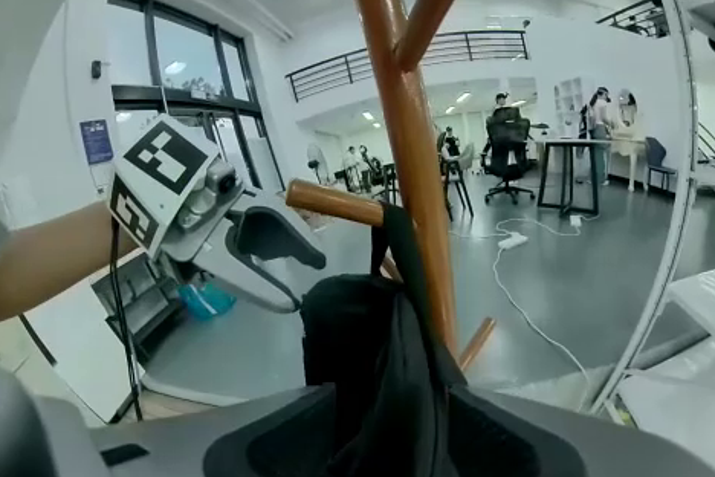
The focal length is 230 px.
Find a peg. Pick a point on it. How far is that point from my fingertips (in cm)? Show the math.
Where the fingertips would meet: at (375, 381), depth ≈ 10.7 cm
Peg: at (338, 205), depth ≈ 14.0 cm
Ahead = object depth − fingertip depth = 14.0 − 10.7 = 3.3 cm
Right of the fingertips ≈ -2.5 cm
Down from the fingertips ≈ -9.6 cm
Distance = √(ahead² + right² + down²) = √(3.3² + (-2.5)² + (-9.6)²) = 10.5 cm
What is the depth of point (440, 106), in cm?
439.6
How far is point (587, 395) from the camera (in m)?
0.73
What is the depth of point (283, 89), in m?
4.16
